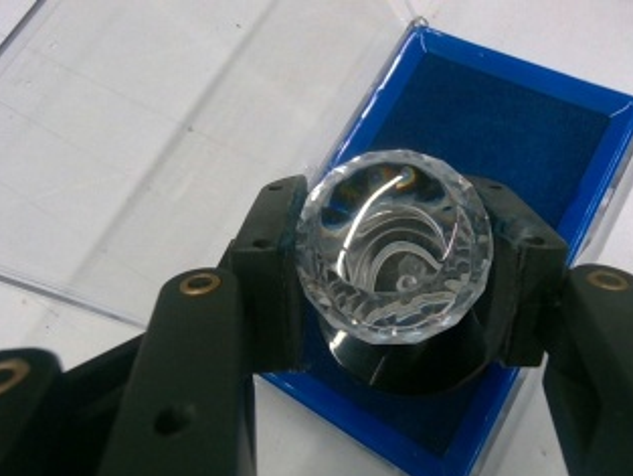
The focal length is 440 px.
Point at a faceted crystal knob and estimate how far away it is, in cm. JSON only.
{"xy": [393, 248], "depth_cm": 9.6}
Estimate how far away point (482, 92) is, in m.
0.149
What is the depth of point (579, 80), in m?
0.144
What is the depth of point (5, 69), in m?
0.215
